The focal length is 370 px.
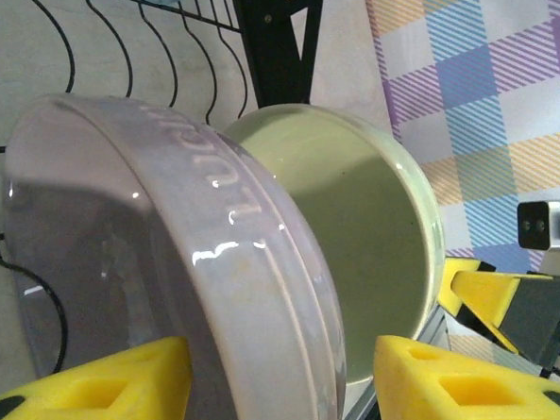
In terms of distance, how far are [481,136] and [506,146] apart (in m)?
0.045

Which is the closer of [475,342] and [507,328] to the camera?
[507,328]

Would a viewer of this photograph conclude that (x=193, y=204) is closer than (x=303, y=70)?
Yes

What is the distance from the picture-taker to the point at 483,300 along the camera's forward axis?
0.245m

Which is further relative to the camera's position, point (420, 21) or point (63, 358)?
point (420, 21)

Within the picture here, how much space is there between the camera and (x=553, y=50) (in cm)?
58.8

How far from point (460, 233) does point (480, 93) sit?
25.5 centimetres

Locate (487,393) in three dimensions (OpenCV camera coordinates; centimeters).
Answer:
(3.9, 3.5, 6.9)

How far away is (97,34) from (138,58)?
2.7cm

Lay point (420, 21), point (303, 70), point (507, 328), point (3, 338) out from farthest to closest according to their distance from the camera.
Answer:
point (420, 21) > point (303, 70) > point (507, 328) > point (3, 338)

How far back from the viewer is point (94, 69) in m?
0.224

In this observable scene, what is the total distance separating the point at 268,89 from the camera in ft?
1.100

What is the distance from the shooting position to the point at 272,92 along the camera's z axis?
0.335 meters

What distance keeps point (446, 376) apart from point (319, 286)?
0.106 feet

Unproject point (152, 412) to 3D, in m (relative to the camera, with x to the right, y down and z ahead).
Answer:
(-0.023, 0.037, 0.067)

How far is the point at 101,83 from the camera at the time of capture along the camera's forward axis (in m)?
0.226

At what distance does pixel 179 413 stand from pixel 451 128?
2.366 feet

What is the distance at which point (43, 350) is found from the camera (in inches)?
6.97

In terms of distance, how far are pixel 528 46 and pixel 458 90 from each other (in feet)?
0.383

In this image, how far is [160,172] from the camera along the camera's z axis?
73 mm

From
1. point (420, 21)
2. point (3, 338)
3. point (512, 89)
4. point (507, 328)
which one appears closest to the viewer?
point (3, 338)

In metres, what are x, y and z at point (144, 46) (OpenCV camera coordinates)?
(-0.093, -0.112, 0.254)

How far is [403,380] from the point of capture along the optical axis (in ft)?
0.239
